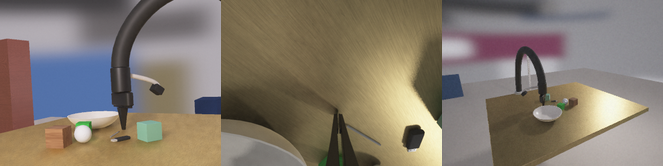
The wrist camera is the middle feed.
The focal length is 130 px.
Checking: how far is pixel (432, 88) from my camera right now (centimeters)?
13.6 cm
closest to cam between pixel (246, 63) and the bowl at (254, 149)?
pixel (246, 63)
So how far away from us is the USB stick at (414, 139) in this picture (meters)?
0.181 m
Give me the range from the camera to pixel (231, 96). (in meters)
0.130 m
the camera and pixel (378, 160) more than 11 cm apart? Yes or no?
yes
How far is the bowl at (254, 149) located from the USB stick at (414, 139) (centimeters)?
22.0 cm
